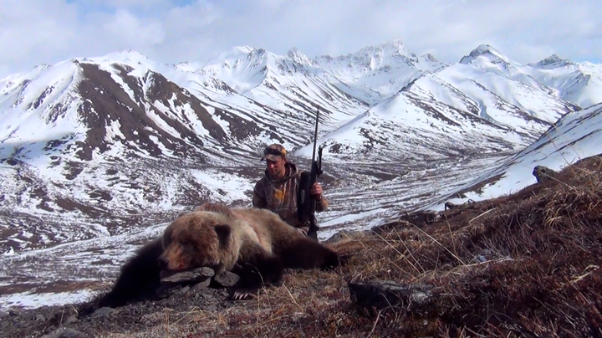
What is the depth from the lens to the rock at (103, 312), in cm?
441.0
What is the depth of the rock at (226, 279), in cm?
489.8
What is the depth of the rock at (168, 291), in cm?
470.3
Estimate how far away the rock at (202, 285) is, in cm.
471.7
